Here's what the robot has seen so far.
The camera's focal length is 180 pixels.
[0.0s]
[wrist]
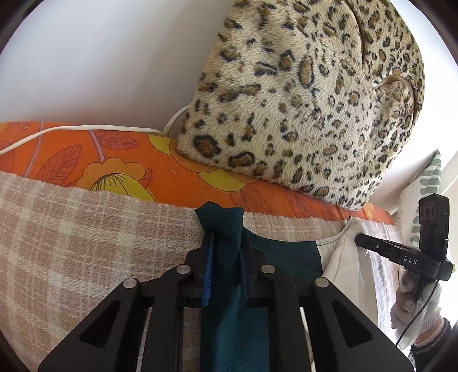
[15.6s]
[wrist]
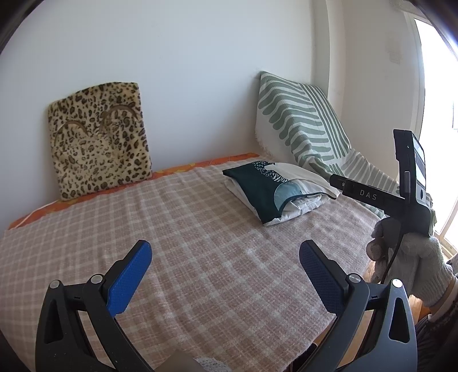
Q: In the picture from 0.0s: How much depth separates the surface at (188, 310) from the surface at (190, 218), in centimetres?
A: 4 cm more distance.
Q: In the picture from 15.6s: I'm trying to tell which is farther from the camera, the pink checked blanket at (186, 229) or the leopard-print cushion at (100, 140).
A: Looks like the leopard-print cushion.
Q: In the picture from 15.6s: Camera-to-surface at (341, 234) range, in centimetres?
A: About 36 cm from the camera.
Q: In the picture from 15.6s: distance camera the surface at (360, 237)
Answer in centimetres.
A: The depth is 35 cm.
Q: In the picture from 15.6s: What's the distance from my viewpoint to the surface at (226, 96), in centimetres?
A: The camera is 71 cm from the surface at (226, 96).
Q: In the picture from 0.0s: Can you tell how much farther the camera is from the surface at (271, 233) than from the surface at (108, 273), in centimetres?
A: Roughly 7 cm.
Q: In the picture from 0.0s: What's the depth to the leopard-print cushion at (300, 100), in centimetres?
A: Approximately 15 cm.
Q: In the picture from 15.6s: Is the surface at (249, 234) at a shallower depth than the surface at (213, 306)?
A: no
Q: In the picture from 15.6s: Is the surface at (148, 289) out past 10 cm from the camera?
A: yes
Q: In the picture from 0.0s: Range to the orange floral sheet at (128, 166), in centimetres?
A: 14 cm.
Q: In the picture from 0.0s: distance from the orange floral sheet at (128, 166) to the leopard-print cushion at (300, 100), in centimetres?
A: I'd say 18 cm.
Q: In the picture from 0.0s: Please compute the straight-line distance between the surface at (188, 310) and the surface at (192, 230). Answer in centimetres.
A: 6 cm
